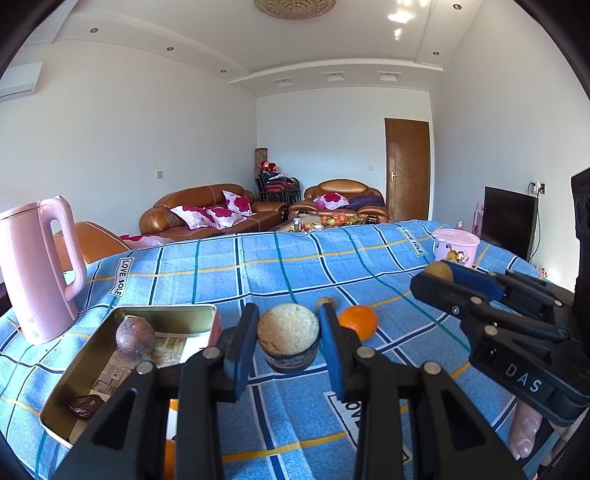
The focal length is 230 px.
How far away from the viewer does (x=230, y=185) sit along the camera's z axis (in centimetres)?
335.6

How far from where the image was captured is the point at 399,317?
10.59 inches

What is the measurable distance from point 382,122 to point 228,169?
2987mm

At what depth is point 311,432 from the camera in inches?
5.24

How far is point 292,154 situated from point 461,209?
3266 millimetres

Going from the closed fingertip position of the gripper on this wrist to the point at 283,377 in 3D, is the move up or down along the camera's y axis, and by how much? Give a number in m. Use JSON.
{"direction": "down", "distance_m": 0.086}

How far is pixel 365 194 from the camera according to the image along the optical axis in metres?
3.604

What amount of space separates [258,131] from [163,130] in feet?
8.121

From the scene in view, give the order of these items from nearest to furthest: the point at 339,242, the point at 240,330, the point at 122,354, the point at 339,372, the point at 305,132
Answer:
the point at 339,372
the point at 240,330
the point at 122,354
the point at 339,242
the point at 305,132

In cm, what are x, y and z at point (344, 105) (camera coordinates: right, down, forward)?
(107.6, -283.4, 359.4)

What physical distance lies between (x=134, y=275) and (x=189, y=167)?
293.7cm

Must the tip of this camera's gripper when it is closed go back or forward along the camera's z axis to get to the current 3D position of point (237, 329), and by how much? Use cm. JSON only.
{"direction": "back", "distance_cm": 3.6}

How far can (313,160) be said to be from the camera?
4113 millimetres

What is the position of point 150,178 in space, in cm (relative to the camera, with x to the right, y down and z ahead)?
(-163.9, -87.5, 221.1)

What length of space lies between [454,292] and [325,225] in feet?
6.476

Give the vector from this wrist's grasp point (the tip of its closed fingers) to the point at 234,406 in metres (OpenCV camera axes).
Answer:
(-0.048, 0.101, 0.031)

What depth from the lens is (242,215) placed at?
2.934 m

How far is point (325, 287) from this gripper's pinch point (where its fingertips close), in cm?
24.0

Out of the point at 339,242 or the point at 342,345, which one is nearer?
the point at 342,345

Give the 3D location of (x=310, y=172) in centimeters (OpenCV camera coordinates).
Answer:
(43.3, -156.9, 419.9)

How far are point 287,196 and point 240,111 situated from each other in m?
1.952

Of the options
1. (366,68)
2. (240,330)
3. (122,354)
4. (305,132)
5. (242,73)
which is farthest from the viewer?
(305,132)

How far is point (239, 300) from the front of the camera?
32.7cm

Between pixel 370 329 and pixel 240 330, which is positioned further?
pixel 370 329

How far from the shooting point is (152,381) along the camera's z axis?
0.058 m

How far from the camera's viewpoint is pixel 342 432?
0.132 m

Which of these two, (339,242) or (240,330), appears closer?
(240,330)
